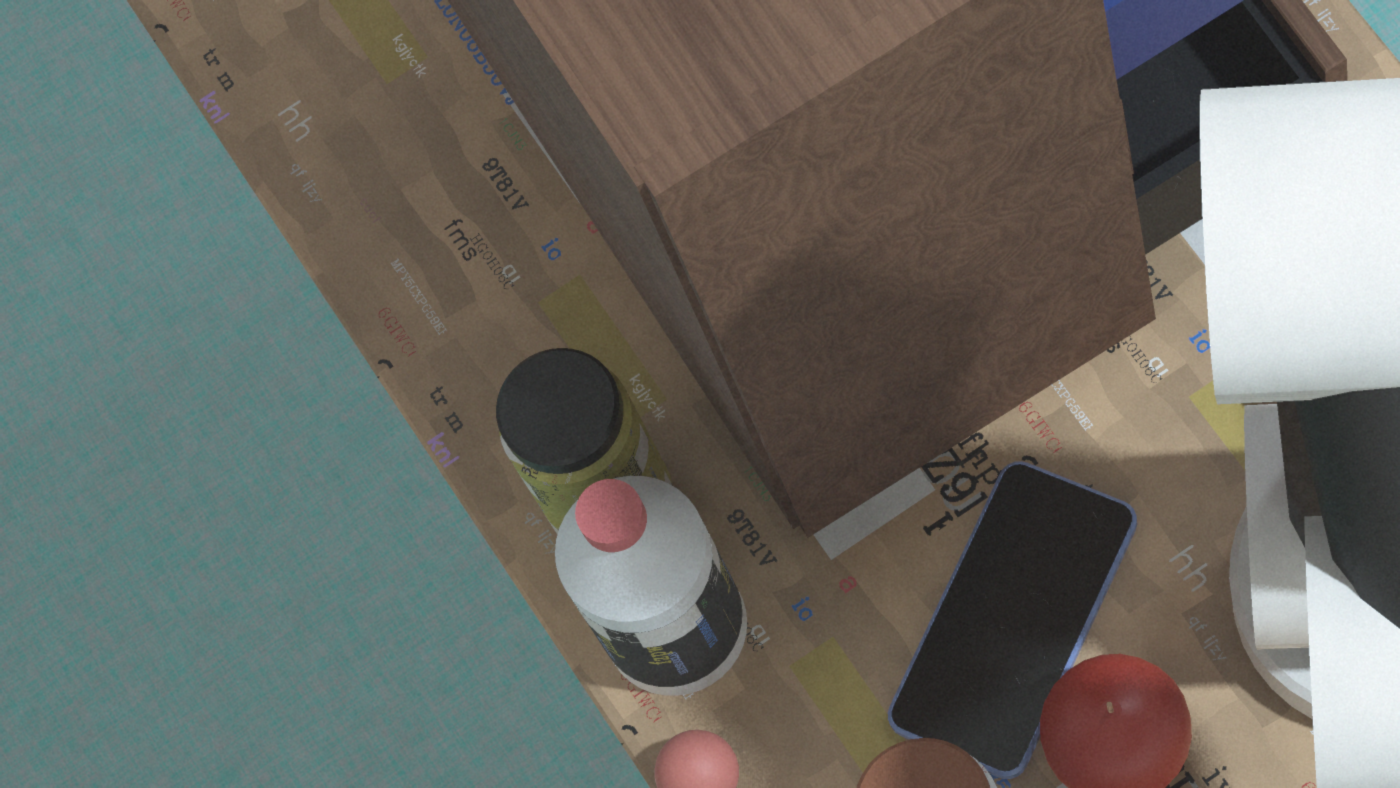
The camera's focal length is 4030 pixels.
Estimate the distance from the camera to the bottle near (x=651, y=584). roughly 1.8 metres
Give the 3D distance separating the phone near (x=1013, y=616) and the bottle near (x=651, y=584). roughly 0.2 metres
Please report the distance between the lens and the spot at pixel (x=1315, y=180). roughly 1.3 metres
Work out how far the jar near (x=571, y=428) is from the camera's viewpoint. roughly 1.8 metres
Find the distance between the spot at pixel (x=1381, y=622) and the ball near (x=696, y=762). roughly 0.5 metres
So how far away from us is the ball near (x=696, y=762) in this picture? roughly 1.9 metres
